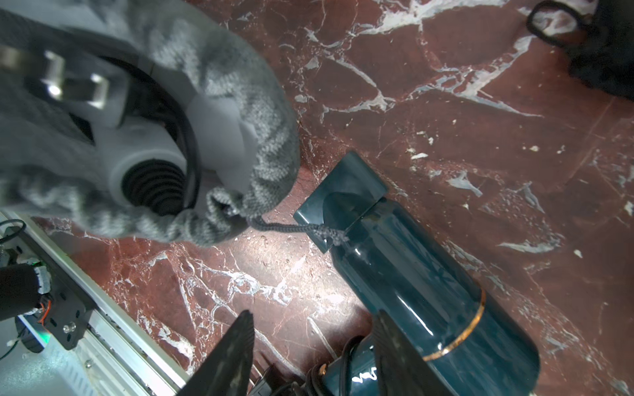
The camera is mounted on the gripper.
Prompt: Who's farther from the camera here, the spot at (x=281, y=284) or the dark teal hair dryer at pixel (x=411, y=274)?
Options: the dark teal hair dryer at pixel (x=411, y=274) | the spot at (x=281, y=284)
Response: the spot at (x=281, y=284)

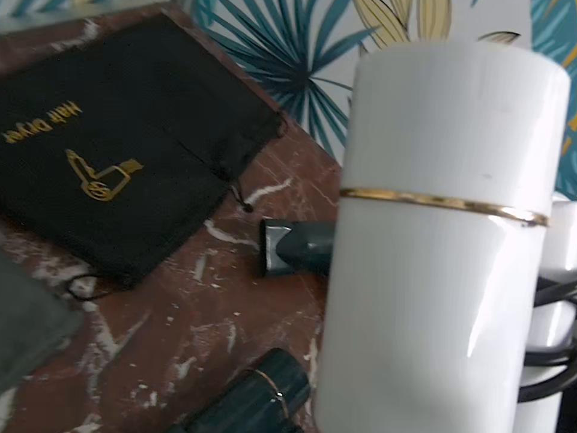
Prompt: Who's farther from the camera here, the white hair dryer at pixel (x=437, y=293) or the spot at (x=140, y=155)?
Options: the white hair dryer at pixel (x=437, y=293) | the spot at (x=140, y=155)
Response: the spot at (x=140, y=155)

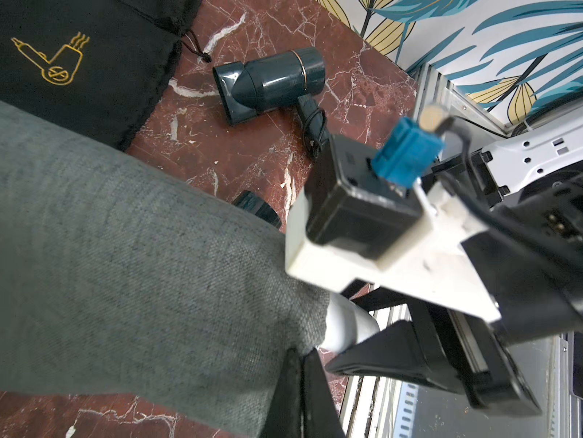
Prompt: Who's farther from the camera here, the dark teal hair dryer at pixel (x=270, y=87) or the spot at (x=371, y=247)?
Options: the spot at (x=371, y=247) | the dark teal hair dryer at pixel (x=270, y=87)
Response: the dark teal hair dryer at pixel (x=270, y=87)

